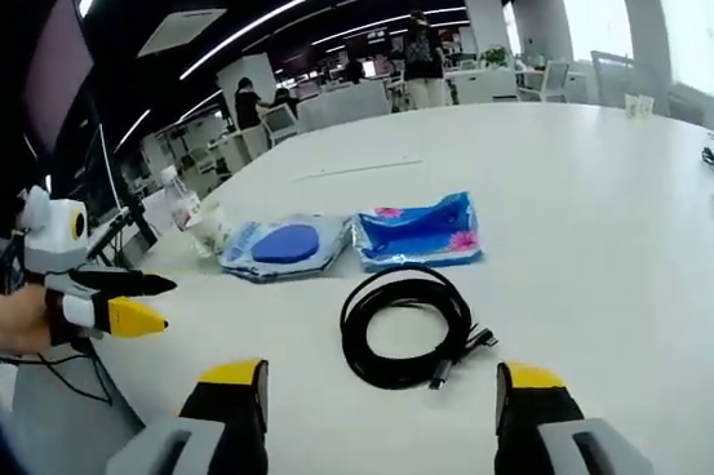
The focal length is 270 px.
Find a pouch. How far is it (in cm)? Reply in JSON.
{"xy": [284, 245], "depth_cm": 35.7}
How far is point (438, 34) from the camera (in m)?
2.05
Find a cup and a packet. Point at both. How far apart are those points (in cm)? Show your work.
Cup: pixel (211, 226), depth ≈ 36.1 cm
Packet: pixel (421, 227), depth ≈ 29.9 cm
Difference in the image plane ≈ 30.5 cm
Depth difference = 36.1 - 29.9 = 6.2 cm
Total distance = √(difference in the image plane² + depth difference²) = √(30.5² + 6.2²) = 31.1 cm
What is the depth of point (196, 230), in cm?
35.3
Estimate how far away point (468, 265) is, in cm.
26.2
